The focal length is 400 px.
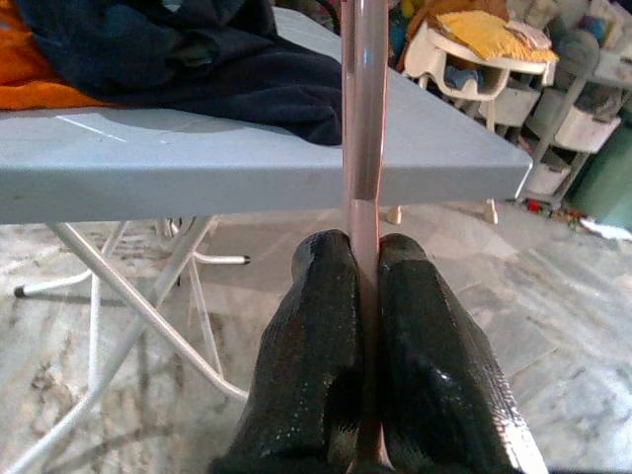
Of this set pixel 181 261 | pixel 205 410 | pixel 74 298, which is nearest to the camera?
pixel 181 261

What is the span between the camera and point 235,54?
33.2 centimetres

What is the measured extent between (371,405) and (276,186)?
246 mm

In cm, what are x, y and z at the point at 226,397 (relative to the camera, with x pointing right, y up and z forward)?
(-19.6, -36.3, 88.3)

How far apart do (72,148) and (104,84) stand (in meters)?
0.058

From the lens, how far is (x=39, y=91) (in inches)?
10.91

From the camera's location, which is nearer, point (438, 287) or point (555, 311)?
point (438, 287)

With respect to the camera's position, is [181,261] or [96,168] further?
[181,261]

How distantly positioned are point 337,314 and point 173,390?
0.933m

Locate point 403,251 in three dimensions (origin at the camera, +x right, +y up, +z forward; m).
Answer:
(0.018, -0.004, 0.082)

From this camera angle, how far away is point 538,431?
95.5cm

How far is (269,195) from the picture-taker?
1.003 feet

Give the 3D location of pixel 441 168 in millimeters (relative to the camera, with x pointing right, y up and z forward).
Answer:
(116, 59, 369)

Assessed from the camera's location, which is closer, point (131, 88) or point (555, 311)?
point (131, 88)

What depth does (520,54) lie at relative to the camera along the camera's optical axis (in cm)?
133.1

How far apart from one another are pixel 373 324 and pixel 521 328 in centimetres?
133.7

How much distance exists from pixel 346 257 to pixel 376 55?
0.041m

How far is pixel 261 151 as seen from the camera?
1.010ft

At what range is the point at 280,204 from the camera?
31.2 centimetres

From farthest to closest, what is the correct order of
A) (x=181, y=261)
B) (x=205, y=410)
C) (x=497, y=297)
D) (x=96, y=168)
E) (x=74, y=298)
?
1. (x=497, y=297)
2. (x=74, y=298)
3. (x=205, y=410)
4. (x=181, y=261)
5. (x=96, y=168)

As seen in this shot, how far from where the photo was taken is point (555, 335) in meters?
1.233

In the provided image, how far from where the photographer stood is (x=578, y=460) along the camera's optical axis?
3.013 ft

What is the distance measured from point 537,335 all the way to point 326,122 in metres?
1.185
